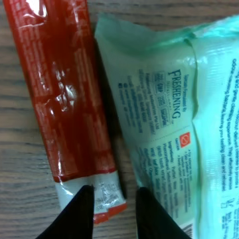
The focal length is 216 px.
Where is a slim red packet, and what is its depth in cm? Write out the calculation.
Location: (59, 93)
Edge pixels: (36, 115), (100, 98)
Size in pixels = sqrt((100 - 36)**2 + (115 - 98)**2) = 66 px
True size ~ 2.7 cm
Depth = focal length * true size / size in pixels = 216 * 2.7 / 66 = 8.8 cm
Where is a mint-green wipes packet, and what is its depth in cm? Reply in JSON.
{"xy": [218, 119], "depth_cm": 8.4}
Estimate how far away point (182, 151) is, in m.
0.086
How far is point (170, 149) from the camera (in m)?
0.085
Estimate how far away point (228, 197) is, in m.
0.098
